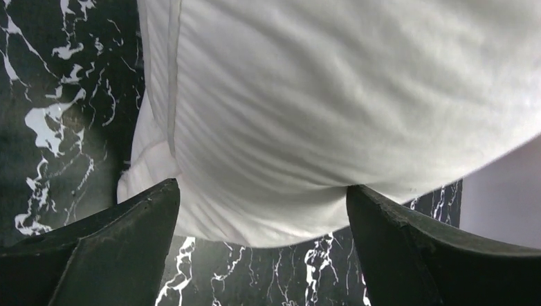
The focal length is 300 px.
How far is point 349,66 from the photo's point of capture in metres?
0.111

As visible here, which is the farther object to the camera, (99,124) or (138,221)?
(99,124)

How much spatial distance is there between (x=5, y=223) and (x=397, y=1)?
28.9 centimetres

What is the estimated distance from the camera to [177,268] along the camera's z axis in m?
0.305

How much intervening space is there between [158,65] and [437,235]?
0.421ft

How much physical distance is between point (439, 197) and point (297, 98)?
67.5 centimetres

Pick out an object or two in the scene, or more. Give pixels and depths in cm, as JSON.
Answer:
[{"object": "pillow", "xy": [324, 106], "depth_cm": 12.0}]

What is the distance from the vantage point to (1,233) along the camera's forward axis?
0.218m

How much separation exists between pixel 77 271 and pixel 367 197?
0.099m

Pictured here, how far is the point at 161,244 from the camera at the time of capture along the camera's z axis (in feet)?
0.406

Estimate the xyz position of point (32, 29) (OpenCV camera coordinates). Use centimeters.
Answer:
(-18.2, -9.4, 22.2)

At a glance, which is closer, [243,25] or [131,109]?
[243,25]

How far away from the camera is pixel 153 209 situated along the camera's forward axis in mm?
114

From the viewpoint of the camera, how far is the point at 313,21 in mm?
105

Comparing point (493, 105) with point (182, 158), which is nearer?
point (493, 105)

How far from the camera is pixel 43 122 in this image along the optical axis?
0.230 meters

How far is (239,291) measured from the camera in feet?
1.156

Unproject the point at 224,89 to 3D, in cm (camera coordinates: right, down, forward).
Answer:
(-1.9, -2.6, 12.4)
